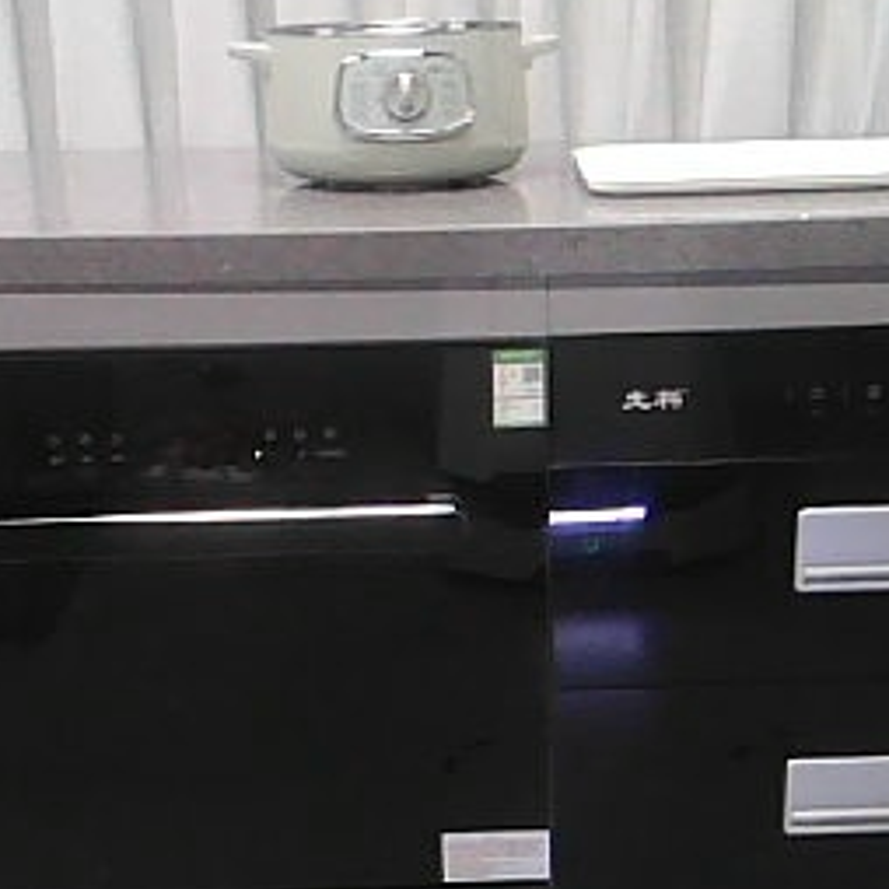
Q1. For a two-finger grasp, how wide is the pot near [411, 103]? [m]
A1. ~0.134 m

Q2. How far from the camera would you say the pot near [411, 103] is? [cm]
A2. ~150.8 cm

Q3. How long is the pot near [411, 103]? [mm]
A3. ~238 mm

